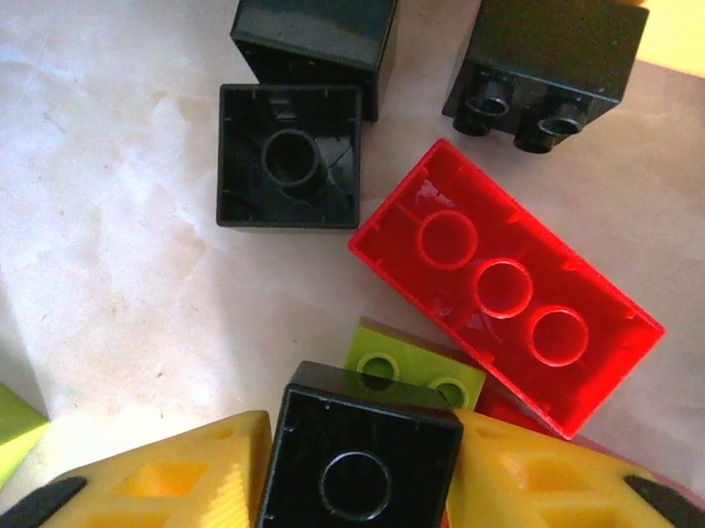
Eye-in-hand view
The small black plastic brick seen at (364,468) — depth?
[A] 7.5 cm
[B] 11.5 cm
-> A
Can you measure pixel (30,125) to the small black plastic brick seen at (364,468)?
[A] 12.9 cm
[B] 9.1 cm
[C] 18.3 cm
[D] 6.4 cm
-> A
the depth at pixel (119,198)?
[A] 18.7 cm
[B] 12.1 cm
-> B
